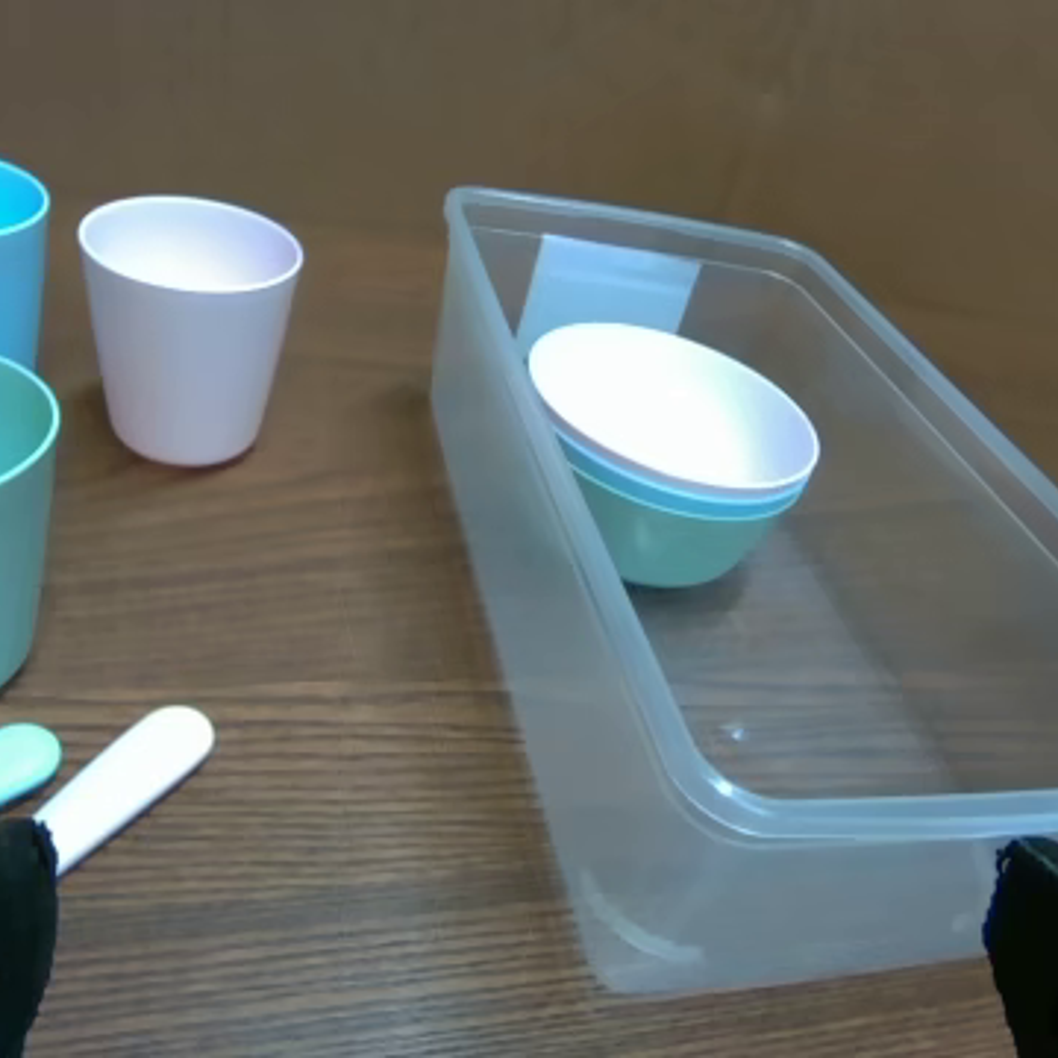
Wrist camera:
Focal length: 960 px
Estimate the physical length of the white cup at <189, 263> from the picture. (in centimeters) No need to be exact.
10

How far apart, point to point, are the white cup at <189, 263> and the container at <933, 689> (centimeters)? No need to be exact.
33

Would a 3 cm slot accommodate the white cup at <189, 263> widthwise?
Nope.

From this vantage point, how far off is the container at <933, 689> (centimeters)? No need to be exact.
36

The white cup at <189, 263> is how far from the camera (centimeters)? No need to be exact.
37

